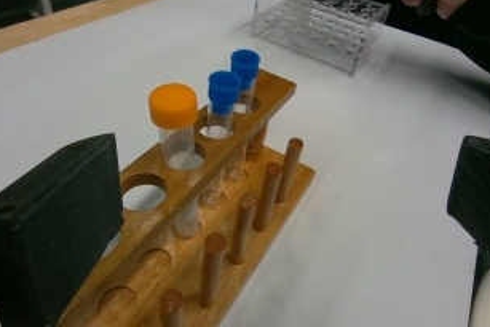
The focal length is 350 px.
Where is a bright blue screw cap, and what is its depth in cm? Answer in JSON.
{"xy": [225, 82], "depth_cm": 17.8}
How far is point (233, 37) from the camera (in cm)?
48.1
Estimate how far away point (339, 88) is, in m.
0.411
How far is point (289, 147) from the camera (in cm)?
22.1
